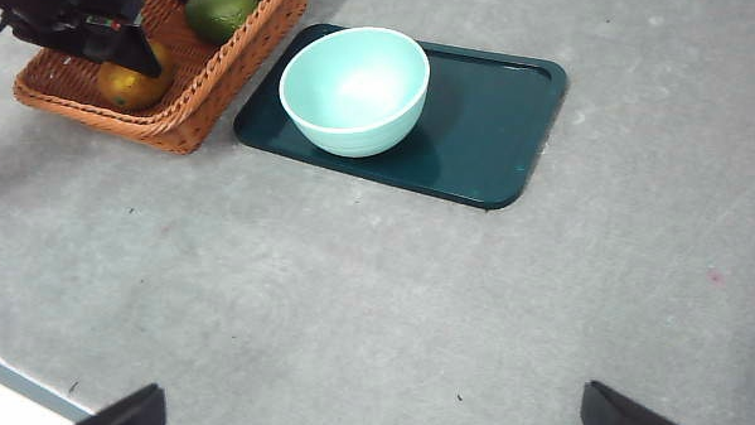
1. Straight-line check: does the dark teal plate seen at (470, 149) lie more than 0.75 meters from the fingertips? Return JSON.
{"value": false}
2. Is the claw right of the teal bowl seen at (353, 90)? Return JSON.
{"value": true}
